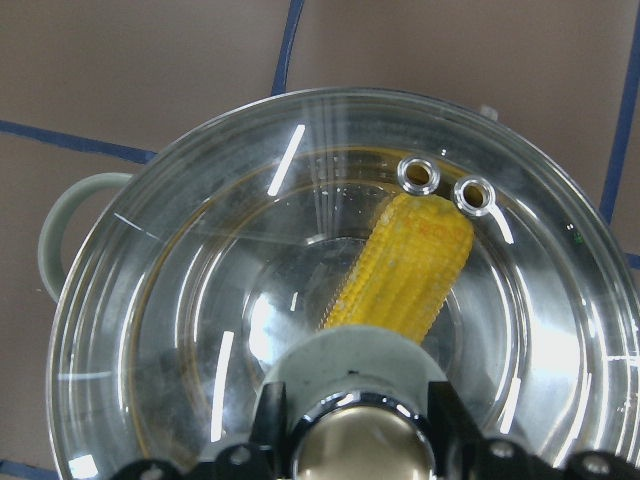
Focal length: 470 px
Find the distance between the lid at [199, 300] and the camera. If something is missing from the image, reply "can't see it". about 26.3 centimetres
